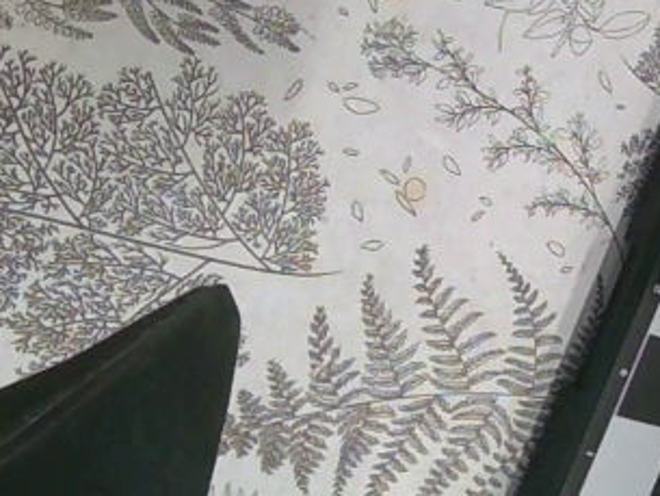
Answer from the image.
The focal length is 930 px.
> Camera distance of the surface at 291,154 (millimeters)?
Roughly 274 mm.
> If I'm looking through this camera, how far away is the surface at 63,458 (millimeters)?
Roughly 98 mm.
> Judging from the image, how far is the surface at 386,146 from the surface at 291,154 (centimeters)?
Roughly 2.9 cm.
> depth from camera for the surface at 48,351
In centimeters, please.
Roughly 26.8 cm.
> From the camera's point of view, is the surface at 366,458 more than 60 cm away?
No.
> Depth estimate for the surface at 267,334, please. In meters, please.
Roughly 0.287 m.
